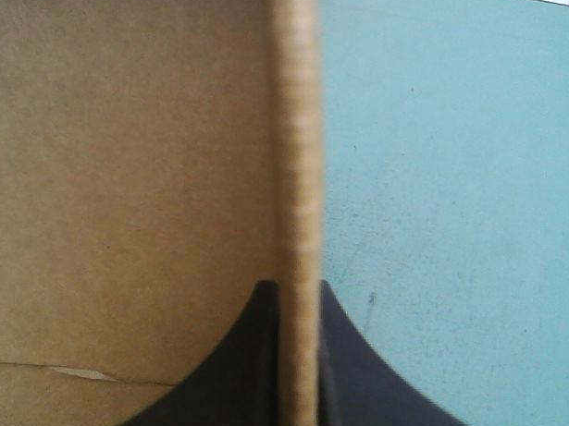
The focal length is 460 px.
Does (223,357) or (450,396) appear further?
(450,396)

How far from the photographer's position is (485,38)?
0.465 metres

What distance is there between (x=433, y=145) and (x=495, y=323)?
0.169m

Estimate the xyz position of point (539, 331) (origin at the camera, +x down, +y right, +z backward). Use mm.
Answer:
(100, 216, -393)

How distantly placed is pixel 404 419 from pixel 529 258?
399mm

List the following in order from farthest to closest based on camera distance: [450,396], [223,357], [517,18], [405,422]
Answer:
[517,18], [450,396], [223,357], [405,422]

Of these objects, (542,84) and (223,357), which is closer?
(223,357)

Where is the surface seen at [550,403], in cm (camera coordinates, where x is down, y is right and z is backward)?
(15.4, 21.5, -37.8)

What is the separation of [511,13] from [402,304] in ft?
1.066

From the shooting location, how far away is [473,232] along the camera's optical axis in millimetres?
416

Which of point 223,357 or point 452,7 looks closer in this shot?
point 223,357

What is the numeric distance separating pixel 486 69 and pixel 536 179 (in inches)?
4.77

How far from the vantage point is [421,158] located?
43.5 cm

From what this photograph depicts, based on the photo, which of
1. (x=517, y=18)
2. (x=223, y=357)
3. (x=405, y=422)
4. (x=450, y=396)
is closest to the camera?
(x=405, y=422)

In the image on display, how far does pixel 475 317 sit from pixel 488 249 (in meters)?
0.061

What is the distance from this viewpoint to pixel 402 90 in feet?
1.487

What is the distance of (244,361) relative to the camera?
0.081 m

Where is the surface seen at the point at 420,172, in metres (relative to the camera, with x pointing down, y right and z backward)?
(-0.039, 0.129, -0.432)

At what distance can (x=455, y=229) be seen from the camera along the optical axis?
0.417 meters

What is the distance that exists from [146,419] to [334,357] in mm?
34

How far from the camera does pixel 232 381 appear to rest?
75 millimetres

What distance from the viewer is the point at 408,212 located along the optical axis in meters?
0.422

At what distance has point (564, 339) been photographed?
0.391 metres
